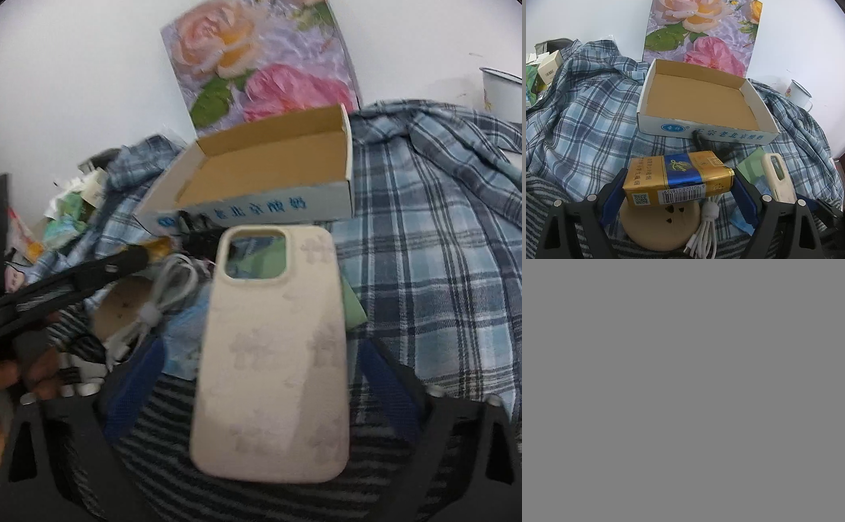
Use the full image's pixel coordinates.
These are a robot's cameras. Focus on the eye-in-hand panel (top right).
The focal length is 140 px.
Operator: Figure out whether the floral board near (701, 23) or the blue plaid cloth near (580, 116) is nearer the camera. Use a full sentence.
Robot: Of the blue plaid cloth near (580, 116) and the floral board near (701, 23), nearest the camera position is the blue plaid cloth.
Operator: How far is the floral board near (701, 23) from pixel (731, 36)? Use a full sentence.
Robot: The distance separating the floral board near (701, 23) and pixel (731, 36) is roughly 8.7 centimeters.
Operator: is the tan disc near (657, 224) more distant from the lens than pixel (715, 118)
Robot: no
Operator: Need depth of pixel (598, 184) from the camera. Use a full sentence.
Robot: From where the picture was taken, pixel (598, 184) is about 12.6 centimeters away.
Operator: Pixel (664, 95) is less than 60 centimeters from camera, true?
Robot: yes
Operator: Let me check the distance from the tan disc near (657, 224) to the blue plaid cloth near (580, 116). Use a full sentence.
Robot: The estimated distance from the blue plaid cloth near (580, 116) to the tan disc near (657, 224) is 19.5 centimeters.
